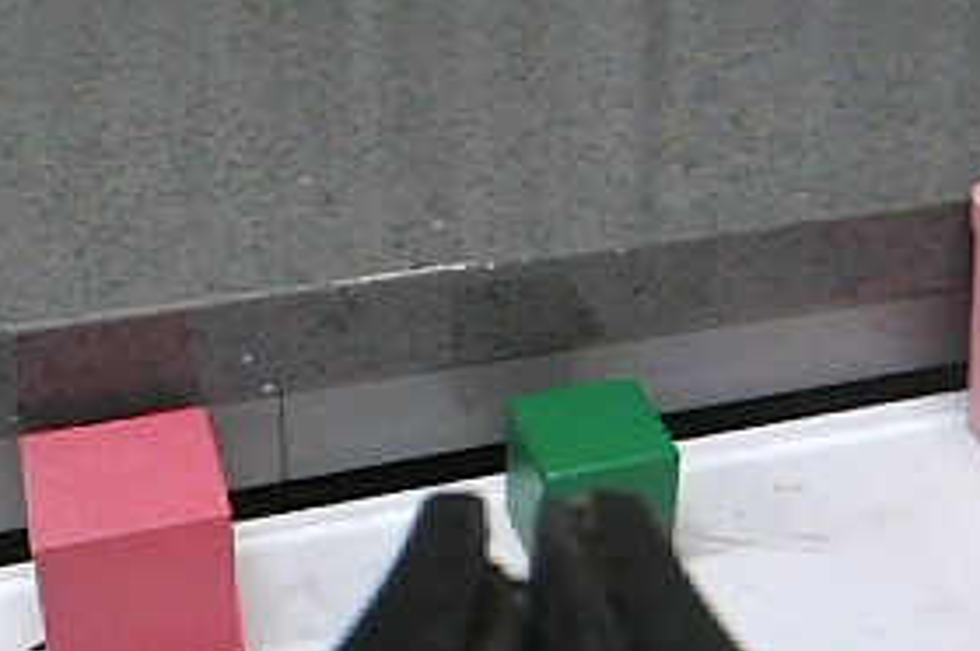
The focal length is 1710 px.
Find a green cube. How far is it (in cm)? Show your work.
Pixel: (589, 463)
Edge pixels: (508, 474), (681, 453)
Apparent size = √((681 − 508)² + (474 − 453)²) = 174 px
Actual size ≈ 6.2 cm
Depth = focal length × actual size ÷ apparent size = 1710 × 6.2 ÷ 174 = 60.9 cm
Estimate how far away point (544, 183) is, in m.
0.645
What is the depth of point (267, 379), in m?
0.589
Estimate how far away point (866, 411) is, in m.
0.679
